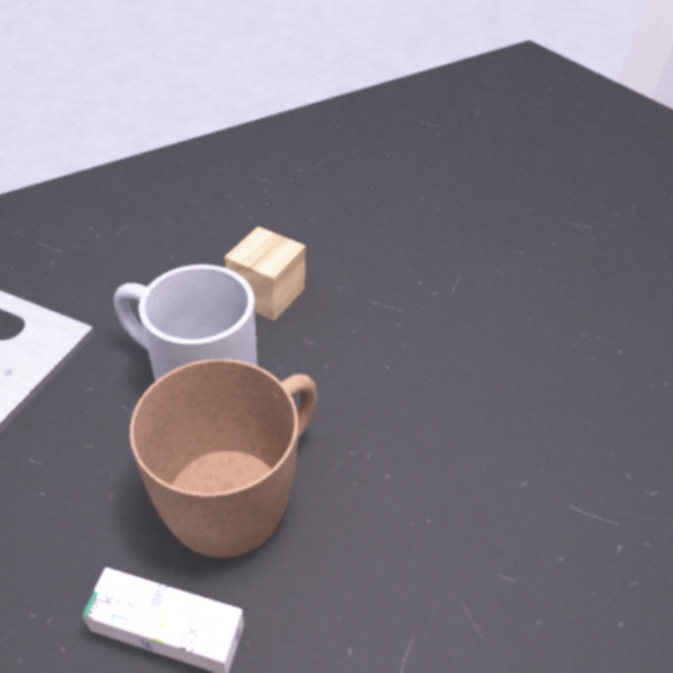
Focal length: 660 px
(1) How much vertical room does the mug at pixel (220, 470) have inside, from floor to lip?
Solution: approximately 7.8 cm
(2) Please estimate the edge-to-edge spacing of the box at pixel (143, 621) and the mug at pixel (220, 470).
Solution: approximately 2.6 cm
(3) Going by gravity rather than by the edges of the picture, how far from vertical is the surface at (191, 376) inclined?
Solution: approximately 0°
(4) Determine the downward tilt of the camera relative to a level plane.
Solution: approximately 46°
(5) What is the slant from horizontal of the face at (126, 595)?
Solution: approximately 0°
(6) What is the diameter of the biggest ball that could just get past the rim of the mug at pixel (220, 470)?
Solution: approximately 8.3 cm
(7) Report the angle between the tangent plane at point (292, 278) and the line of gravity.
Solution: approximately 0°
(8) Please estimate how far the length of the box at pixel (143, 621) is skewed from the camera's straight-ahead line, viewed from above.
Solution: approximately 80°
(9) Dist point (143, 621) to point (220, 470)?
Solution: approximately 10.5 cm
